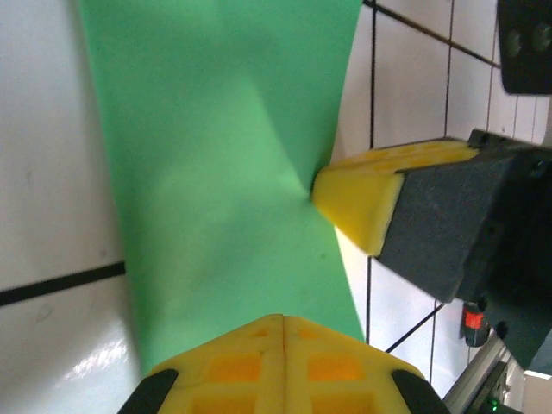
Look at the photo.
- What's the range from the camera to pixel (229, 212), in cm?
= 12.1
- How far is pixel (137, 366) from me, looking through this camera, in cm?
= 10.3
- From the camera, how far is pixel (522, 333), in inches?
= 4.5
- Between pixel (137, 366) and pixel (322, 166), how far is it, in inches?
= 4.1
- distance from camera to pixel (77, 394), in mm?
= 92
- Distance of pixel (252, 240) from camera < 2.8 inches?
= no
